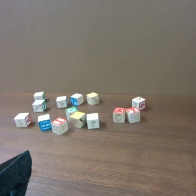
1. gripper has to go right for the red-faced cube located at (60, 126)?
no
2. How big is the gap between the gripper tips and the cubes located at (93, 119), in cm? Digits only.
36.1
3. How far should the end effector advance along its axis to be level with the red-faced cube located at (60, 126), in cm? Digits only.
29.5
